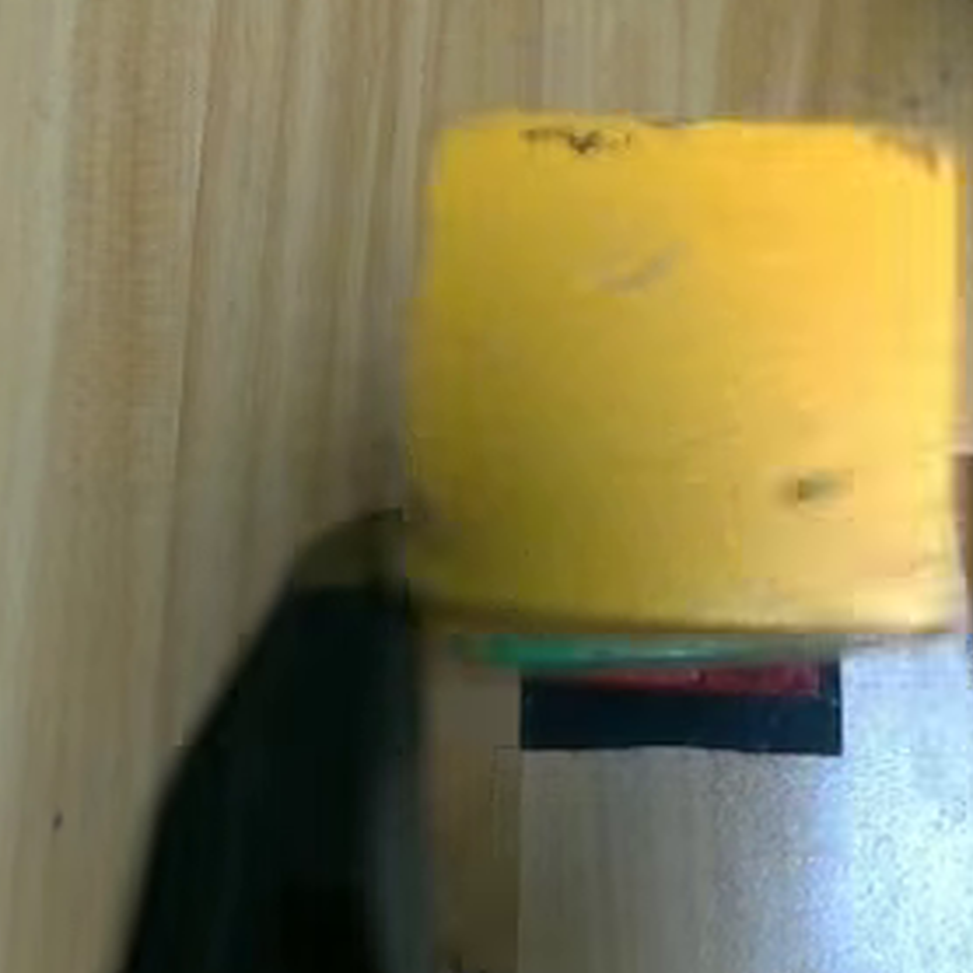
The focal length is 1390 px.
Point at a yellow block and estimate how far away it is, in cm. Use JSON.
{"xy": [684, 344], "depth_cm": 10.1}
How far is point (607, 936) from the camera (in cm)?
21.0
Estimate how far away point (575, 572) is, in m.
0.098
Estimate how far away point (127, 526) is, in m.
0.230
